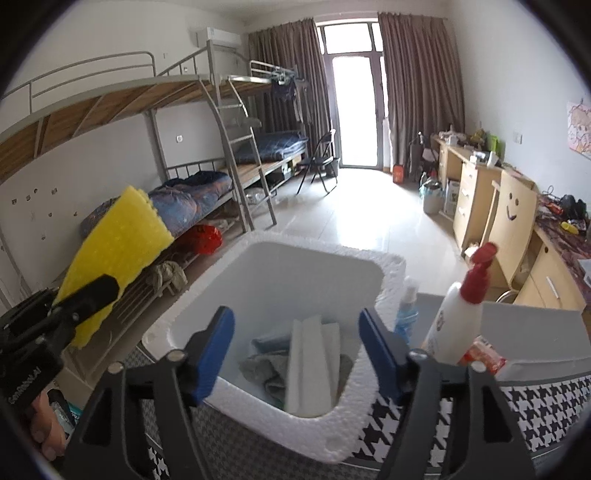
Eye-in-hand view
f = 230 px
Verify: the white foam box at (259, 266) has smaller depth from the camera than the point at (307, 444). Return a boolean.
false
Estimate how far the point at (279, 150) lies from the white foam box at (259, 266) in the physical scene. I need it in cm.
286.0 cm
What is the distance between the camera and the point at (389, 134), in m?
2.834 m
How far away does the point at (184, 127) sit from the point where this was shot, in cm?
221.2 cm
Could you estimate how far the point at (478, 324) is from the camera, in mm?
148 mm
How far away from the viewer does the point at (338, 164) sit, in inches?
137.0 in
